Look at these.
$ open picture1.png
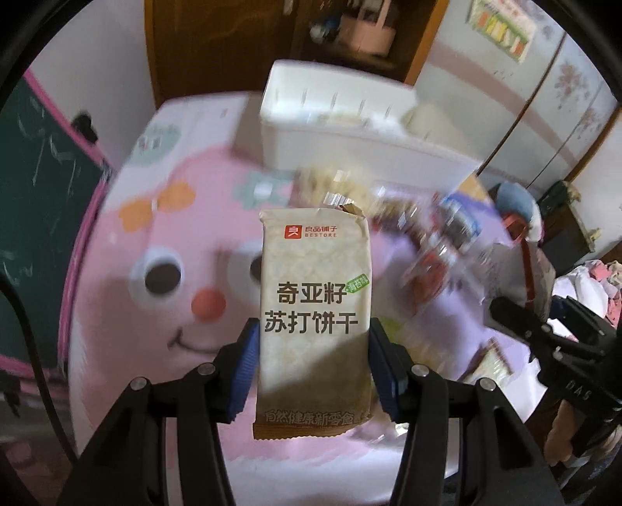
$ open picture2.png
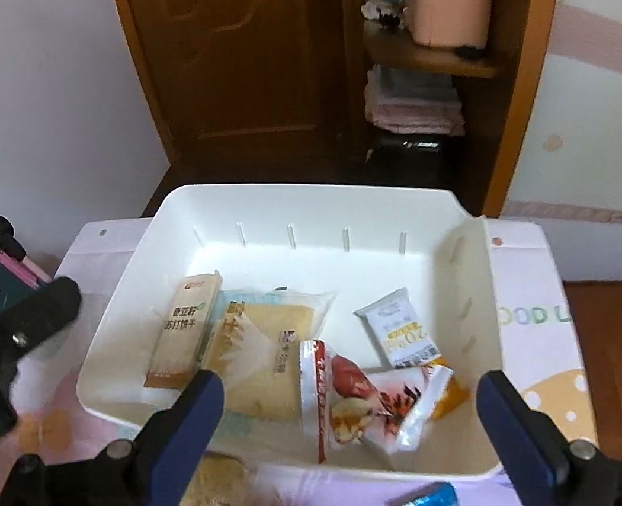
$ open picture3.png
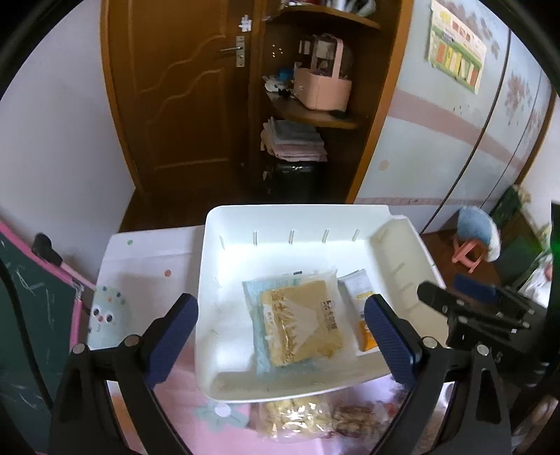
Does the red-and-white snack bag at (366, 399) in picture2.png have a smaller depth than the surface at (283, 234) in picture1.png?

no

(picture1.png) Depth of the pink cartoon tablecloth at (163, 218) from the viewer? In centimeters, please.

23.4

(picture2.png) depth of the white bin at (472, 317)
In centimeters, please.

27.6

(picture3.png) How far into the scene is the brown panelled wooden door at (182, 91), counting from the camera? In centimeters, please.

90.6

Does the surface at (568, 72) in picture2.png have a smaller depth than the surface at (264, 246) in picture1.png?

no

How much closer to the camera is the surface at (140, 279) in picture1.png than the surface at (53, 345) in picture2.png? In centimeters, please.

16.0

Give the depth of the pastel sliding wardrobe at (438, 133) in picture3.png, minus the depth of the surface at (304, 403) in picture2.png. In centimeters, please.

43.0

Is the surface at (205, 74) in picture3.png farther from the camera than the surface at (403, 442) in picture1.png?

yes

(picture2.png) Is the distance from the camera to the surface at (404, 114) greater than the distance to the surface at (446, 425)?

yes

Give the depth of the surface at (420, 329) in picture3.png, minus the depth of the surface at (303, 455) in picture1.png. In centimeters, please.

10.1

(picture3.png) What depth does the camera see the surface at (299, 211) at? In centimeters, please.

31.1

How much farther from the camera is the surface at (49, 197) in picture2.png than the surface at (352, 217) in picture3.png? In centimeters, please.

56.8

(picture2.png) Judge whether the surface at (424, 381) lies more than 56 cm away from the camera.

no

